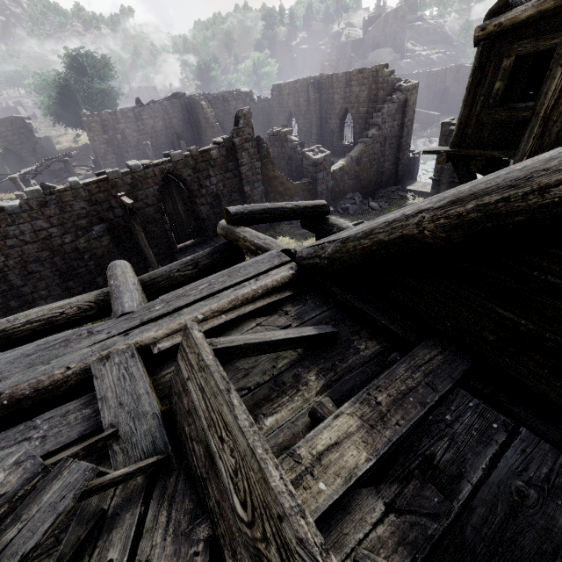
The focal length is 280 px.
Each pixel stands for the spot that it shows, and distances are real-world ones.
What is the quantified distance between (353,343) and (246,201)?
1514 cm

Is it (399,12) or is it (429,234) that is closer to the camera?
(429,234)

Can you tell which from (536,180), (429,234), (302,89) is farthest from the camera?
(302,89)

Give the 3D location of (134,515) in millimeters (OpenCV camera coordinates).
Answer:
(-830, 1333, 1595)

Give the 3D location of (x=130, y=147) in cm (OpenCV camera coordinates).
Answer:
(-1542, -1362, 2877)

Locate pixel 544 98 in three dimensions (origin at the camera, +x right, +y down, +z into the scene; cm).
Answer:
(426, -294, 453)

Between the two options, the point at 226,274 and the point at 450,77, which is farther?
the point at 450,77

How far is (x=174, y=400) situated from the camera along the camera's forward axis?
7.27 feet

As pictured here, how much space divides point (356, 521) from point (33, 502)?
1621 millimetres

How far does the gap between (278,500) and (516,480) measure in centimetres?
146

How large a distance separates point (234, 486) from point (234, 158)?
16.3 meters

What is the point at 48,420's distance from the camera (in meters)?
2.34

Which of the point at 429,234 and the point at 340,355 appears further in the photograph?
the point at 340,355

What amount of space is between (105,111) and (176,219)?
20479 mm

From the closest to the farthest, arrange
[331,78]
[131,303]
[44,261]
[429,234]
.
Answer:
[429,234], [131,303], [44,261], [331,78]

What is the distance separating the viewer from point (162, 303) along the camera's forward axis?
10.8ft

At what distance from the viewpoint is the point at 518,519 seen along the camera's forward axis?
57.4 inches

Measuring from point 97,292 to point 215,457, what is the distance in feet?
15.1

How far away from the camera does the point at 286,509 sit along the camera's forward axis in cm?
105

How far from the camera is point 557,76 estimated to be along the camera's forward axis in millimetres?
4340

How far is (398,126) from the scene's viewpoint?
22.6m

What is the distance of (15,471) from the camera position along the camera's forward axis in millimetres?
1471

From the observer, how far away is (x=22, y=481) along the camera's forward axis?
1439mm
